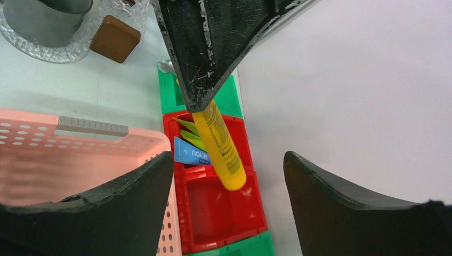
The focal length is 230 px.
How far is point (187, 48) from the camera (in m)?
0.135
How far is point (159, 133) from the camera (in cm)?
34.2
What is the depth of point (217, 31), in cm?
13.1
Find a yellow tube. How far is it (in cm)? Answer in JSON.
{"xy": [214, 132], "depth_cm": 19.5}
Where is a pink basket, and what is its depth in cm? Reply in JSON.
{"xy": [49, 161], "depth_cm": 29.9}
